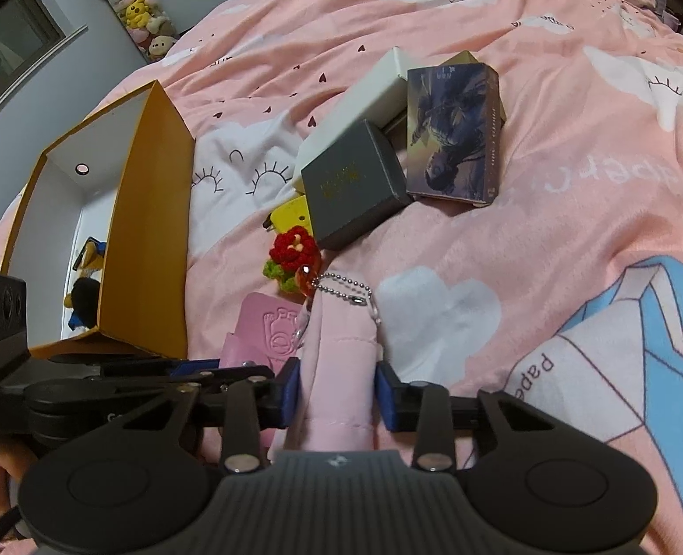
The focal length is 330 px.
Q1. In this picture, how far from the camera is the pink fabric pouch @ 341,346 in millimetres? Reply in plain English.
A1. 137 millimeters or so.

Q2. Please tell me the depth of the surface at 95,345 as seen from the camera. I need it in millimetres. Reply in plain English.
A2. I'd say 186 millimeters.

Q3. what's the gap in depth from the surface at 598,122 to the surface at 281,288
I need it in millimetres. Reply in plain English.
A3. Just about 119 millimeters.

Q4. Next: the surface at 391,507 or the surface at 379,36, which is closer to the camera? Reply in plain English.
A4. It's the surface at 391,507.

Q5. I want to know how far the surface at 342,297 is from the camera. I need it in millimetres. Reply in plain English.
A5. Looks like 154 millimeters.

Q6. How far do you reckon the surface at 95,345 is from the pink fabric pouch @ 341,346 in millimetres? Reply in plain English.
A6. About 185 millimeters, straight-line.

